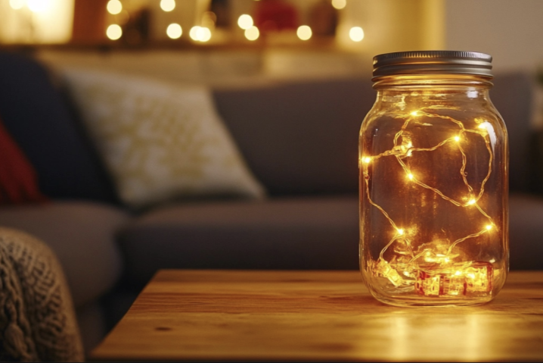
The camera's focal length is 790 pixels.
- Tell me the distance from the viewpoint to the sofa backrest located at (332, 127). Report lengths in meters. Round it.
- 1.55 m
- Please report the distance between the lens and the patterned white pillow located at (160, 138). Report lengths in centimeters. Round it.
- 144 cm
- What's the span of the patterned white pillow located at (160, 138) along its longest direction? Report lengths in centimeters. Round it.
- 42 cm
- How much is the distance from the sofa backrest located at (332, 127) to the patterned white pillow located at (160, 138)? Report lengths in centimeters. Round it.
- 34 cm
